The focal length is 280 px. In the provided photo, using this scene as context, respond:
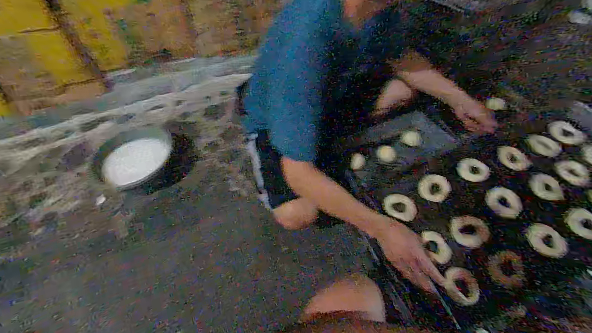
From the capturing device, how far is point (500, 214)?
733 millimetres

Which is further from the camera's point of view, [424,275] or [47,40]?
[47,40]

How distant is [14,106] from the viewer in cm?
114.9

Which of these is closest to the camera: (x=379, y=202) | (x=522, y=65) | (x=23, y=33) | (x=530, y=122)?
(x=522, y=65)

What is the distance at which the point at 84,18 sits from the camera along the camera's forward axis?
1140mm

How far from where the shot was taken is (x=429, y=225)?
698mm

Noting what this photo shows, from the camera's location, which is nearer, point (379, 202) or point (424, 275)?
point (424, 275)

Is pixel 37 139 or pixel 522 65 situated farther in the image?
pixel 37 139

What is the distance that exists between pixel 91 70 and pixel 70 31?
16.0cm

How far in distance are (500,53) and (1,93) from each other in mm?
1738

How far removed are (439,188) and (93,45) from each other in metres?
1.486

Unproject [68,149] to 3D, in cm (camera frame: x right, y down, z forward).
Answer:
(-95.7, -7.0, 116.1)

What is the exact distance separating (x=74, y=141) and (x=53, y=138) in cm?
8.2

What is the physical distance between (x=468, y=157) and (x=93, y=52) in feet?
5.039

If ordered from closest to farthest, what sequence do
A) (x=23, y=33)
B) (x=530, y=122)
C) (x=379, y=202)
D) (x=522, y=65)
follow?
(x=522, y=65)
(x=530, y=122)
(x=379, y=202)
(x=23, y=33)

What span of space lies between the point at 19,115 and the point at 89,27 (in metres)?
0.470

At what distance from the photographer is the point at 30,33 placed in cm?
107.4

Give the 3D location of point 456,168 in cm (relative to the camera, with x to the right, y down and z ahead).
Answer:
(48.0, 0.7, 82.4)

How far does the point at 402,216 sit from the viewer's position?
0.723 meters

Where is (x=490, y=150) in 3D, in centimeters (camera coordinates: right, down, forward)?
(54.9, -4.4, 78.0)

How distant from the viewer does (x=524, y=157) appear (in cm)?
71.4

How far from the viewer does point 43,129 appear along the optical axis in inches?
45.21

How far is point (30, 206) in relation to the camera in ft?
3.399
